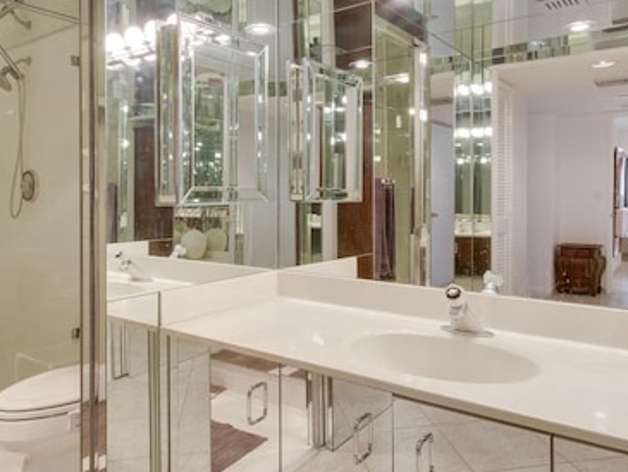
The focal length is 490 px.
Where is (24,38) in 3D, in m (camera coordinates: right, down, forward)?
(-1.01, -0.69, 1.63)

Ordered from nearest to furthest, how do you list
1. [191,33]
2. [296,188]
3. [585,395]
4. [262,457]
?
1. [585,395]
2. [262,457]
3. [191,33]
4. [296,188]

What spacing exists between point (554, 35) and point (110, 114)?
1420 mm

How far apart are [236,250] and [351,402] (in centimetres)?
90

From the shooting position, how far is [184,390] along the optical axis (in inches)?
64.2

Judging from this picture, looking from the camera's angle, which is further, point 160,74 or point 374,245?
point 374,245

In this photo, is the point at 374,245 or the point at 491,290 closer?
the point at 491,290

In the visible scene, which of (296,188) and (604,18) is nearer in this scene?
(604,18)

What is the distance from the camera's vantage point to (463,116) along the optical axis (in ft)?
5.62

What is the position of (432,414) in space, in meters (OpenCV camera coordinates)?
(0.26, 0.39, 1.12)

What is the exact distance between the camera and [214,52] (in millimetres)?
1794

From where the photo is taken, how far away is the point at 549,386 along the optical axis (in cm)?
116

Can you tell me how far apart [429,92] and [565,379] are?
1.05 meters

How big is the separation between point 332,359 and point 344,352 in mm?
89

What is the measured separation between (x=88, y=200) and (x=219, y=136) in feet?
1.79

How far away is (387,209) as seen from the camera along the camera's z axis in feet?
6.36

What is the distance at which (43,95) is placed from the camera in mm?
1630

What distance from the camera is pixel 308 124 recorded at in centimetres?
207

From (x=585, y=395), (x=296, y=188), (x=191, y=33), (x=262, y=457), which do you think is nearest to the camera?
(x=585, y=395)

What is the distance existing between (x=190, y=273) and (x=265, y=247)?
0.38 m

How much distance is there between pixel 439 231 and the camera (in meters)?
1.78

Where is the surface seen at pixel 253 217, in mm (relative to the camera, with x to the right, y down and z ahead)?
(-249, -78, 1993)

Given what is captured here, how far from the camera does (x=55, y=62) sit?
158cm
